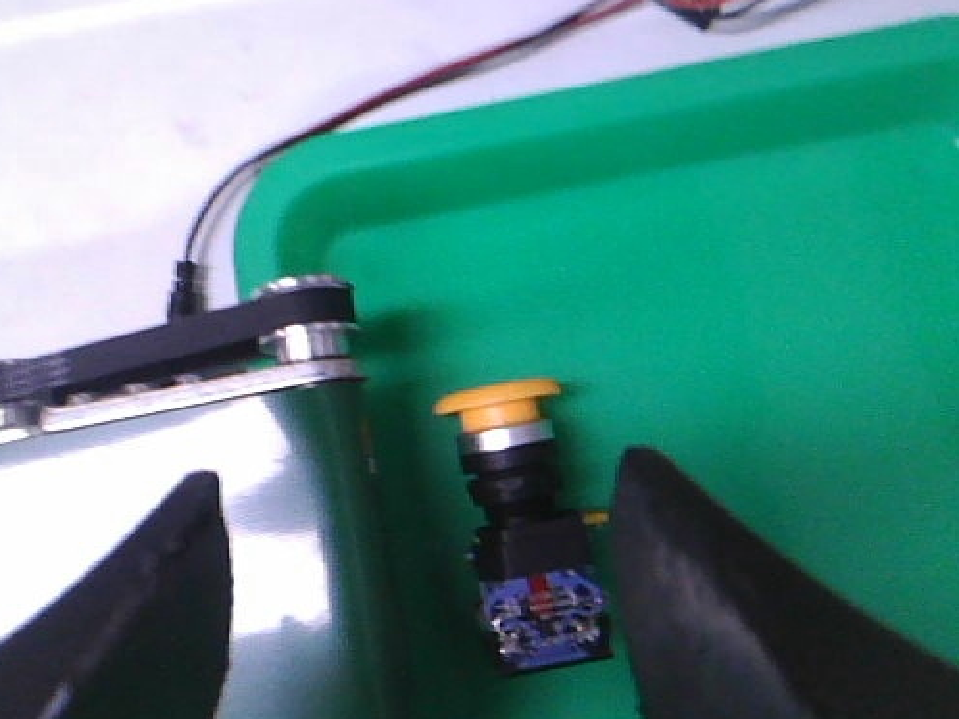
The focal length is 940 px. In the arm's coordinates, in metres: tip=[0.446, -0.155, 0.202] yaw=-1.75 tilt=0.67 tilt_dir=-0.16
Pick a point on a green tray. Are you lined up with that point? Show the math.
Green tray: at (760, 256)
Where the gripper would land if lowered vertically: (442, 560)
Gap right in the image ≈ 0.103 m
Gap up in the image ≈ 0.091 m
Image right, in the arm's axes = (cos(yaw), sin(yaw)) = (cos(-1.75), sin(-1.75)) = (-0.178, -0.984)
Image up, in the arm's axes = (-sin(yaw), cos(yaw)) = (0.984, -0.178)
Move = gap right · image right + gap up · image up = 0.103 · (-0.178, -0.984) + 0.091 · (0.984, -0.178) = (0.071, -0.118) m
New position = tip + move = (0.446, -0.155) + (0.071, -0.118) = (0.517, -0.273) m
Length of the move = √(0.071² + (-0.118)²) = 0.138 m
Lined up (within 0.02 m)? 0.138 ≥ 0.02, so no
